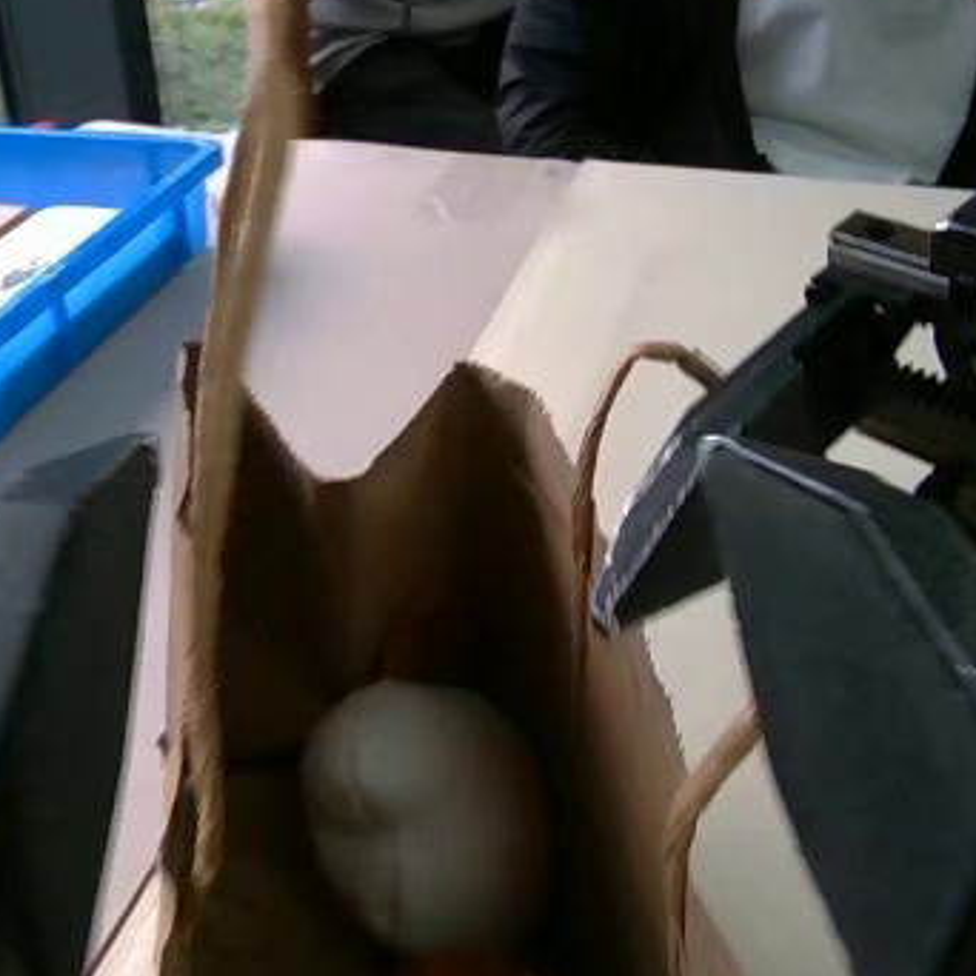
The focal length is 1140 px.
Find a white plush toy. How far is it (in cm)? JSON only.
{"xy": [423, 811], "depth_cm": 22.9}
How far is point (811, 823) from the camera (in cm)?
8.3
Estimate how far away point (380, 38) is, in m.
1.363
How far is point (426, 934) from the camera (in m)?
0.230
